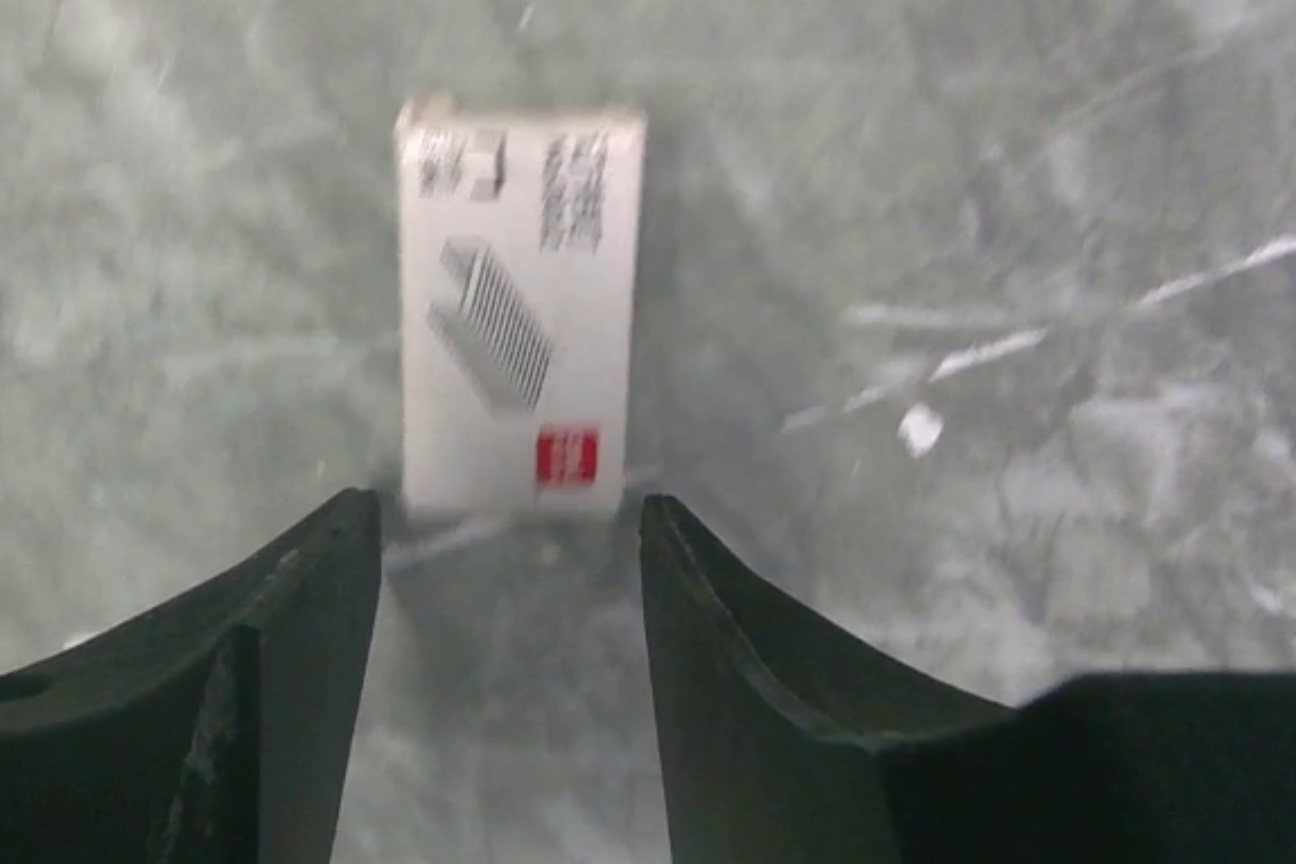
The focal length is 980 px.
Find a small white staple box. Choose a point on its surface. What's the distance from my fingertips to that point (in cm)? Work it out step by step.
Where the fingertips would meet: pixel (503, 515), depth ≈ 14.9 cm
Small white staple box: pixel (520, 183), depth ≈ 11.9 cm
Ahead = object depth − fingertip depth = 11.9 − 14.9 = -3.0 cm
Right of the fingertips ≈ 0.3 cm
Down from the fingertips ≈ -4.4 cm
Straight-line distance = √(ahead² + right² + down²) = √((-3.0)² + 0.3² + (-4.4)²) = 5.3 cm
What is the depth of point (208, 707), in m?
0.075
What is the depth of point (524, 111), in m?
0.135
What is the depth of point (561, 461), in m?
0.131
